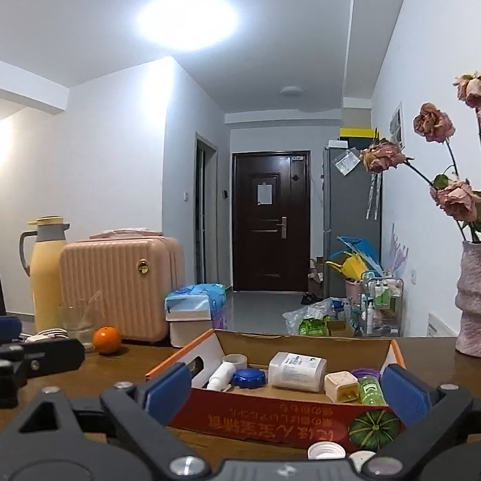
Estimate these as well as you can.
### Longest visible extent of the white jar located at (297,371)? Answer in inches.
My estimate is 3.5in.

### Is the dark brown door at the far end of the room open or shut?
The dark brown door is shut.

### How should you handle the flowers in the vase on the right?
Touch them very gently, if at all, because they look dried and their petals could break off.

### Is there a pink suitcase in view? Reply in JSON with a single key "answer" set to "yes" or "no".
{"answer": "yes"}

